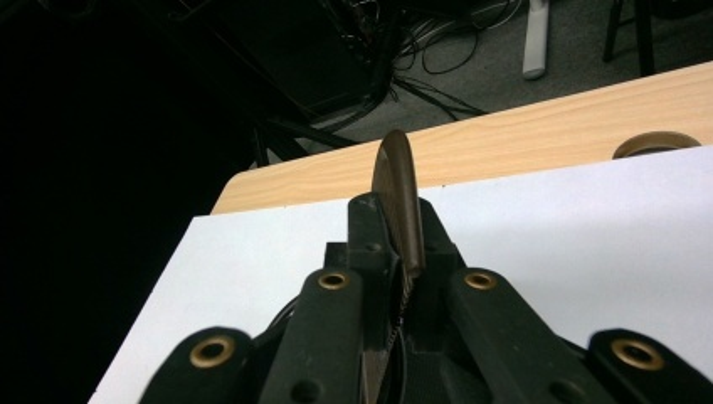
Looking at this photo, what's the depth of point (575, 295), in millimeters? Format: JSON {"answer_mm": 215}
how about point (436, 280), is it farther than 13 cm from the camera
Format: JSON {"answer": false}
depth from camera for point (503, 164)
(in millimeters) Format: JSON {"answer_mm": 325}
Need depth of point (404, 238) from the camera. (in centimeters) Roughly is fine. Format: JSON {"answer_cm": 8}
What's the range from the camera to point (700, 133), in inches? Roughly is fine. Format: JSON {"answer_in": 10}
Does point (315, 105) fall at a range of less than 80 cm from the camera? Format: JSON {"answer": false}
